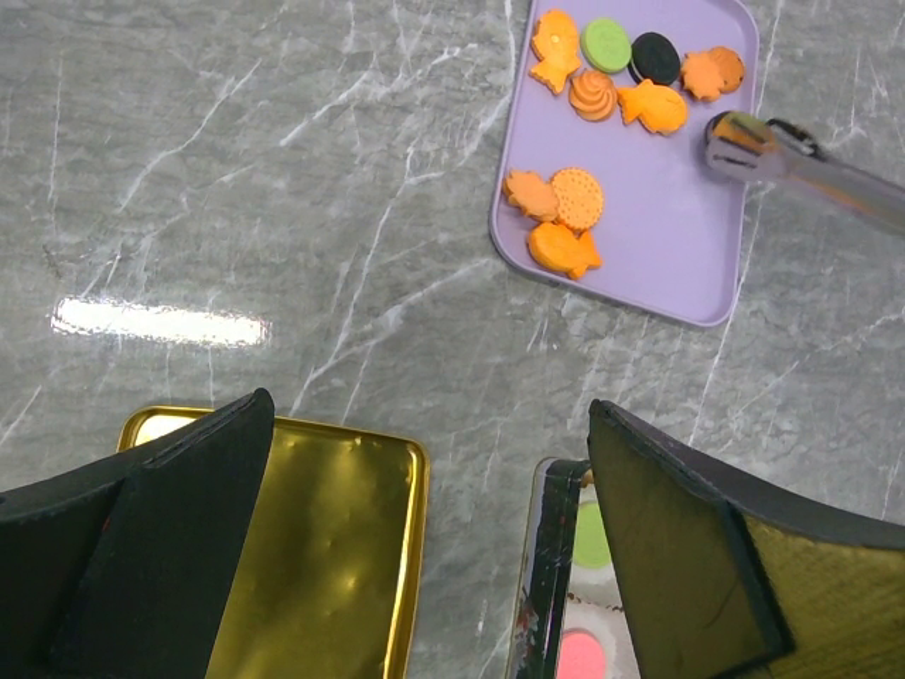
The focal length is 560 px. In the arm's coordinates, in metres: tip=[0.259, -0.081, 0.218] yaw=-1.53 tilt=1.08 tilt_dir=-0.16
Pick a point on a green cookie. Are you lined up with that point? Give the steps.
Green cookie: pixel (604, 38)
Going straight down, the gripper lands at: (323, 421)
Error right in the image ≈ 0.204 m
Error up in the image ≈ 0.307 m
Image right, in the arm's axes = (cos(yaw), sin(yaw)) = (cos(-1.53), sin(-1.53)) = (0.041, -0.999)
Image up, in the arm's axes = (-sin(yaw), cos(yaw)) = (0.999, 0.041)
Move = error right * image right + error up * image up = 0.204 * (0.041, -0.999) + 0.307 * (0.999, 0.041) = (0.315, -0.191) m
Goal = tip + move = (0.259, -0.081) + (0.315, -0.191) = (0.574, -0.272) m
Length of the move = sqrt(0.315^2 + (-0.191)^2) = 0.368 m
Lined up (within 0.02 m)? 0.368 >= 0.02, so no
